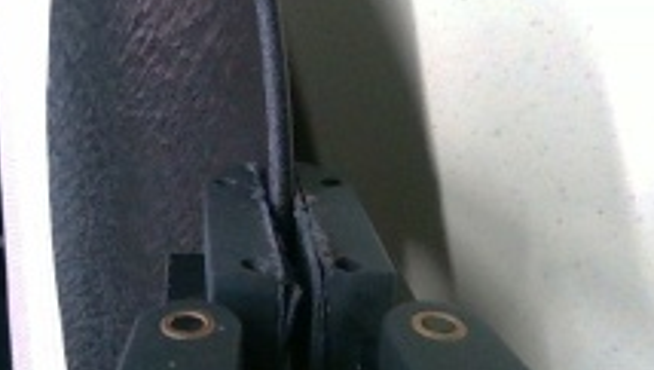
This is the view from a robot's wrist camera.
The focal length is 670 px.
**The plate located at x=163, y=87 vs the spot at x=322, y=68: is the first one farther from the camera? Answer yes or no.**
Yes

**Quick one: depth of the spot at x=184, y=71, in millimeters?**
170 mm

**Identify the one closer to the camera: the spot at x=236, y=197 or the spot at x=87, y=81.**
The spot at x=236, y=197

